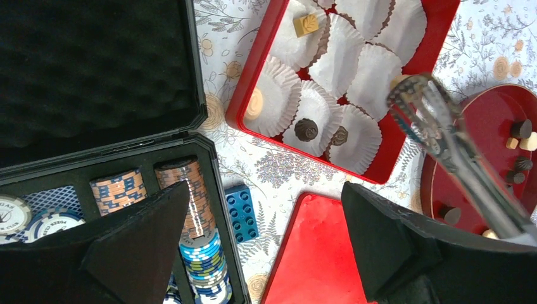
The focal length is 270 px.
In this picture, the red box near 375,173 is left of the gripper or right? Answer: Right
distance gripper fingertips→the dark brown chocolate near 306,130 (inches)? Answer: 7.5 inches
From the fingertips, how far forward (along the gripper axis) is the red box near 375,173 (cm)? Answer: 12.2 centimetres
